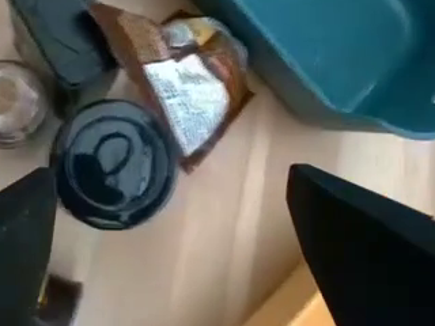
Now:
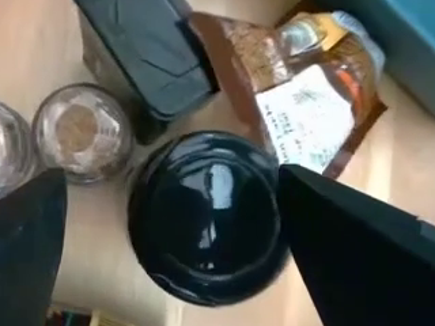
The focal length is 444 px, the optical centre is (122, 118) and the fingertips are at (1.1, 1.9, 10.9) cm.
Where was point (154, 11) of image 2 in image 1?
[67, 1]
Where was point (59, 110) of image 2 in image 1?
out of view
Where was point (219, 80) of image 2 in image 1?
[118, 59]
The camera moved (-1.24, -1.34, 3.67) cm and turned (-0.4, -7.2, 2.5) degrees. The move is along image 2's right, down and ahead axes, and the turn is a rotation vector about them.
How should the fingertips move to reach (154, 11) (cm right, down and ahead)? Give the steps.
In image 1: (67, 1)
Lens distortion: small
With the camera's turn undone = (67, 1) rotated by (0.4, 7.2, -2.5) degrees = (118, 0)
Shift in x = 118 - 154 = -36 px
Pixels from centre = 118 - 122 = -4 px
Depth = (focal length * move right - pixels from centre * move ahead) / shift = (444 * (-1.24) - (-4) * 3.67) / (-36) = (-550.56 - (-14.68)) / (-36) = -535.88 / (-36) = 14.9 cm
Right of the camera = (x - centre x) * depth / focal length = (154 - 122) * 14.9 / 444 = 1.1 cm
Down from the camera = (y - centre y) * depth / focal length = (11 - 118) * 14.9 / 444 = -3.6 cm
From the fingertips = (right, down, depth) - fingertips = (1.1, -3.6, 14.9) - (1.1, 1.9, 10.9) = (0.0, -5.5, 4.0) cm
If I closed now, would that point be between the fingertips? no
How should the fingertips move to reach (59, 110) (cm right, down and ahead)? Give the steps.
In image 1: out of view, so can't triangulate
Depth by eye ~ 16.1 cm
Right of the camera = (x - centre x) * depth / focal length = (59 - 122) * 16.1 / 444 = -2.3 cm
Down from the camera = (y - centre y) * depth / focal length = (110 - 118) * 16.1 / 444 = -0.3 cm
From the fingertips = (right, down, depth) - fingertips = (-2.3, -0.3, 16.1) - (1.1, 1.9, 10.9) = (-3.4, -2.2, 5.2) cm
If I closed now, would that point be between the fingertips? no
